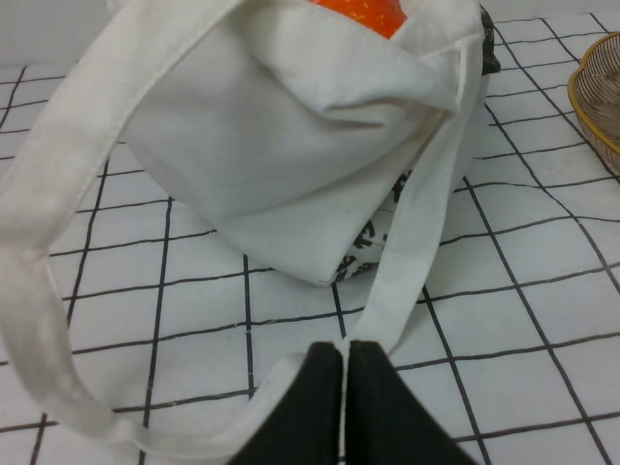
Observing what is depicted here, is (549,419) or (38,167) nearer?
(38,167)

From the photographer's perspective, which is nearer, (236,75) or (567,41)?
(236,75)

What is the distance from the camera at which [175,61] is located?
6.92 inches

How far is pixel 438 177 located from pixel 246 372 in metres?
0.13

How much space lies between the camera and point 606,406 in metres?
0.25

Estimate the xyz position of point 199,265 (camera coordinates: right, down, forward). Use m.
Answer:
(-0.064, 0.019, 0.342)

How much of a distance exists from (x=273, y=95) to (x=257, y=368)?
139 mm

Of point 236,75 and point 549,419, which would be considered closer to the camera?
point 236,75

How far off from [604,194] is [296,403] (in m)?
0.33

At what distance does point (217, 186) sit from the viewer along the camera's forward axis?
0.26 meters

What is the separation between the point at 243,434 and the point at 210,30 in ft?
0.56

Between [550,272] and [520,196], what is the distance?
0.07 meters

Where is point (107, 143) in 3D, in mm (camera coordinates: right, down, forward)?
(-62, -27, 182)

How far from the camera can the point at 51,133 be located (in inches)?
7.17

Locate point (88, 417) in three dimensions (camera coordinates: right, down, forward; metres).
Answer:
(-0.090, 0.075, 0.241)

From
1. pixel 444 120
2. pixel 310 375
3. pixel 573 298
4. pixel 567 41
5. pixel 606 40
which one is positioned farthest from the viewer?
pixel 567 41

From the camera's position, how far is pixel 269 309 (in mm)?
313

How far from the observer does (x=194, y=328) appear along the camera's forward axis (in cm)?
30.8

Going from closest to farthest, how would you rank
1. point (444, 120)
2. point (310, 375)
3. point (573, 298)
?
point (310, 375) → point (444, 120) → point (573, 298)

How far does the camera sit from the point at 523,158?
39.4 cm

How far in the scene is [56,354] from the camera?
0.22 m

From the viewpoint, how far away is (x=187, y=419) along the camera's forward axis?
27.0cm

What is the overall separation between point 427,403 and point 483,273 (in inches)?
3.47
